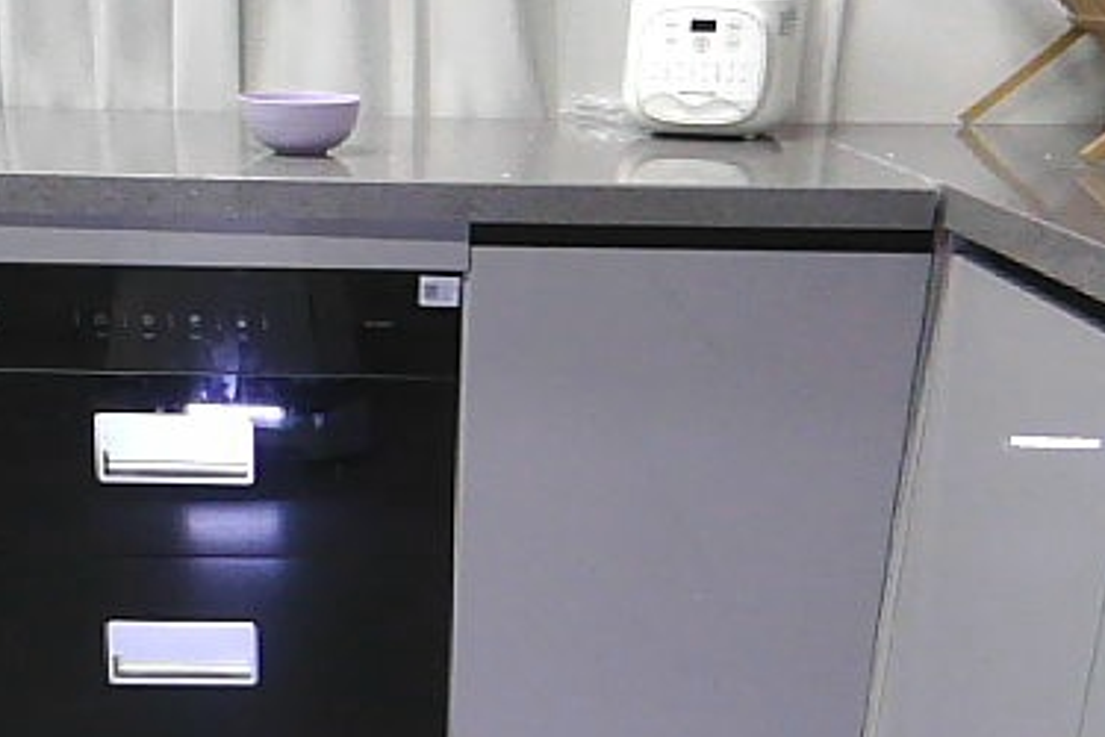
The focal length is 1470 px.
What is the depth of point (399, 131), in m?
1.78
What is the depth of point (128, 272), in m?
1.44
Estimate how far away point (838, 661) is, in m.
1.60
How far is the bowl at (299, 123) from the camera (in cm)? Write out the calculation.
Actual size ≈ 10.7 cm
Endpoints: (248, 123), (352, 123)
Size in pixels = 352 - 248 = 104 px
Distance from the camera = focal length × actual size / size in pixels = 1470 × 10.7 / 104 = 151.2 cm
